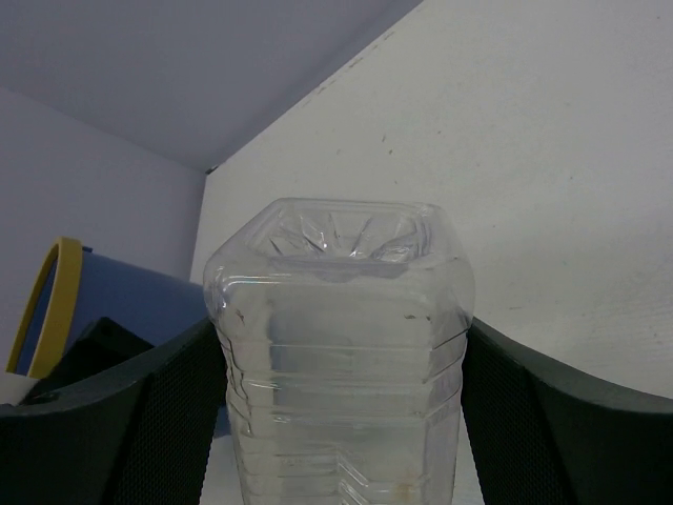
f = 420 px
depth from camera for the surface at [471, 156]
16.3 in

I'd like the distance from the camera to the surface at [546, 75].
14.7 in

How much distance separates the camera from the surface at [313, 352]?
4.6 in

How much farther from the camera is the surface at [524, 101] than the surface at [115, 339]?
4.1 in

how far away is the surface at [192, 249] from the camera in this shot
37.4 in

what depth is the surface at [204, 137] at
34.4 in

